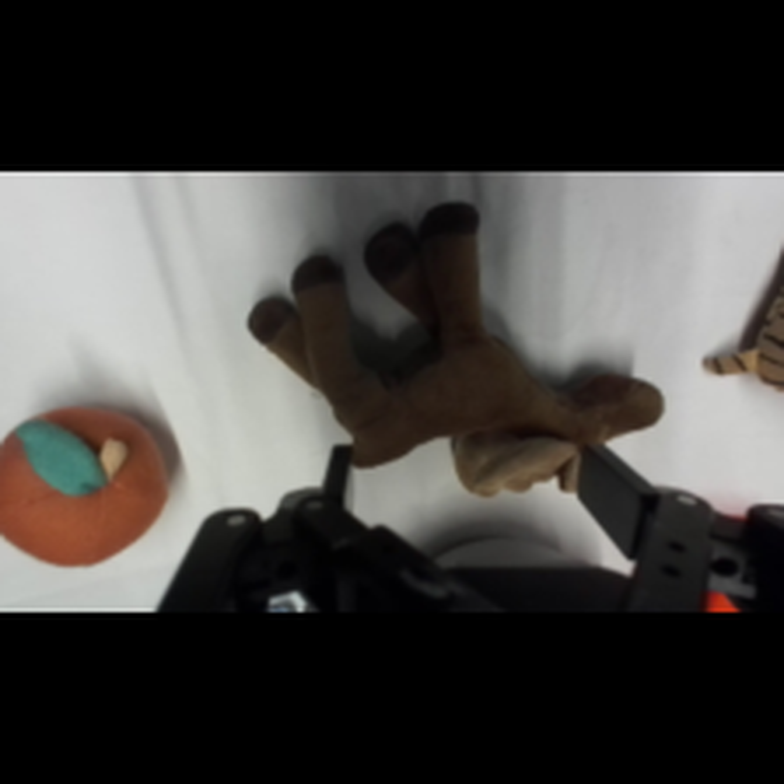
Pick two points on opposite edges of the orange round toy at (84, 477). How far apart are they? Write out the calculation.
Physical span ~ 9.0 cm
Edges: (84, 411), (84, 565)
Apparent span = 565 - 411 = 154 px
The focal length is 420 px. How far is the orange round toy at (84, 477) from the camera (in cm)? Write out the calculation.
Depth = focal length * physical span / apparent span = 420 * 9.0 / 154 = 24.5 cm
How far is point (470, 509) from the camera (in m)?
0.315
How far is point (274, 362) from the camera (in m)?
0.273
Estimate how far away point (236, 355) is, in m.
0.270
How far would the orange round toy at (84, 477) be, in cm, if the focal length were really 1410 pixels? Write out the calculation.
Depth = focal length * physical span / apparent span = 1410 * 9.0 / 154 = 82.4 cm
